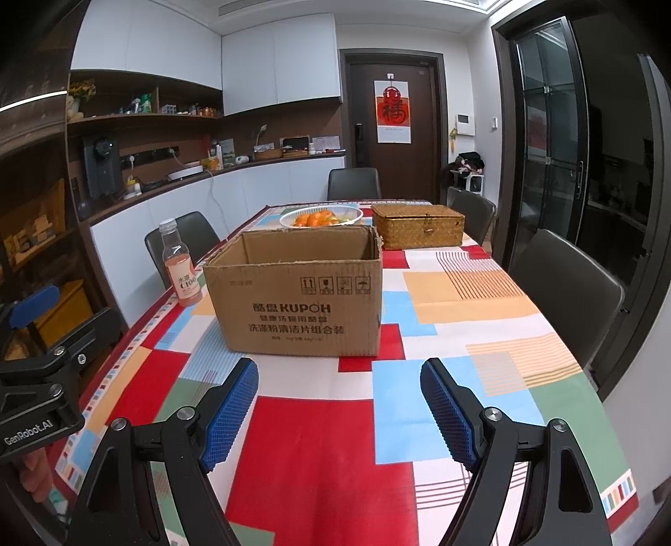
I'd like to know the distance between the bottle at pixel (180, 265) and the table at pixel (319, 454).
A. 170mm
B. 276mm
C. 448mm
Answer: C. 448mm
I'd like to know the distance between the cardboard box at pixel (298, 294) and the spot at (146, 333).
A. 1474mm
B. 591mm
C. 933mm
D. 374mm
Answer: D. 374mm
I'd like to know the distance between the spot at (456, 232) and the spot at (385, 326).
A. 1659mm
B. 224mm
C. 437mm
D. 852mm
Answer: C. 437mm
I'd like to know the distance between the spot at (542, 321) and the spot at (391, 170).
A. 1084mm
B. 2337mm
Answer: B. 2337mm
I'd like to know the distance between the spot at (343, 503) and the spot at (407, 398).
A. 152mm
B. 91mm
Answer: A. 152mm
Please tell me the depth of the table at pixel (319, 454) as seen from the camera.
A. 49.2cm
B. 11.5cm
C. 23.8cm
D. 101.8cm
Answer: C. 23.8cm
